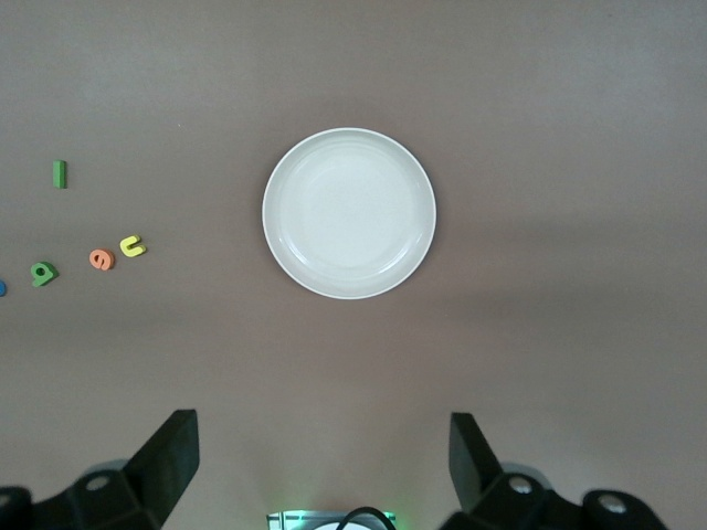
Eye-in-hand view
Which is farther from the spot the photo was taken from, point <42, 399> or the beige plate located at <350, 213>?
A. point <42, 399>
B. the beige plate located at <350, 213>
A
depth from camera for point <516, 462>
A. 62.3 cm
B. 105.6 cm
A
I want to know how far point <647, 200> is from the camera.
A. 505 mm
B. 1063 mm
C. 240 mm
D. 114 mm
A
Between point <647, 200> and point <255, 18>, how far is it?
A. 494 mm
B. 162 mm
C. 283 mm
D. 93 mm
A
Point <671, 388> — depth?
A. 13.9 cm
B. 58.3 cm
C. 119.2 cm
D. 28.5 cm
B
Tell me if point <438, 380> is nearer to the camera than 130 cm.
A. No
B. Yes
B
